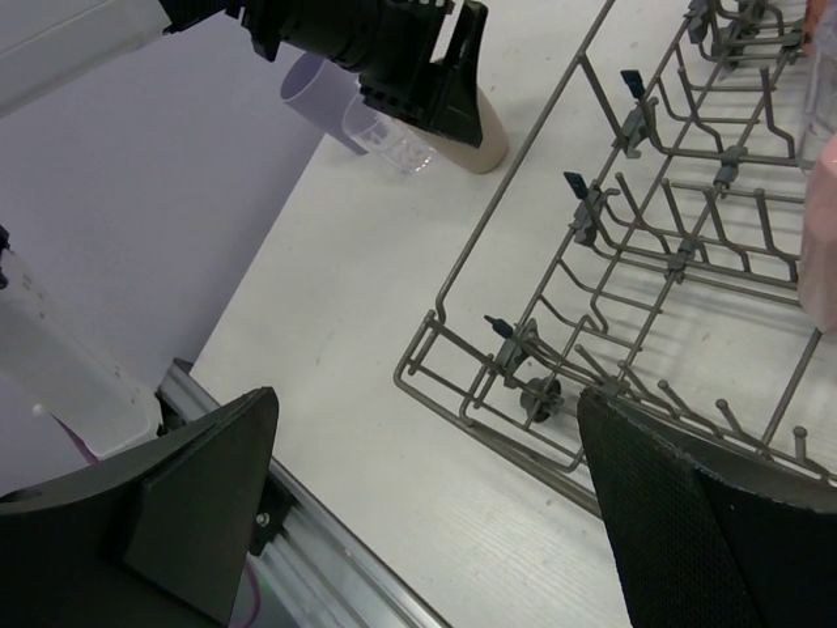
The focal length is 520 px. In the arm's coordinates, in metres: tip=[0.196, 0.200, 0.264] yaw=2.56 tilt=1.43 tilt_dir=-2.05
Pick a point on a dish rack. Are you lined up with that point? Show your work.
Dish rack: pixel (663, 306)
Where the gripper would land if lowered straight down: (659, 508)
Offset right in the image: about 0.033 m
Offset up in the image: about 0.140 m
Image right, in the arm's axes = (cos(yaw), sin(yaw)) = (cos(2.56), sin(2.56)) = (-0.836, 0.549)
Image up, in the arm's axes = (-sin(yaw), cos(yaw)) = (-0.549, -0.836)
Move = offset right * image right + offset up * image up = 0.033 * (-0.836, 0.549) + 0.140 * (-0.549, -0.836) = (-0.104, -0.099) m
Target = tip + move = (0.196, 0.200) + (-0.104, -0.099) = (0.092, 0.101) m
Length of the move = sqrt((-0.104)^2 + (-0.099)^2) = 0.144 m
Lined up (within 0.02 m)? 0.144 >= 0.02, so no
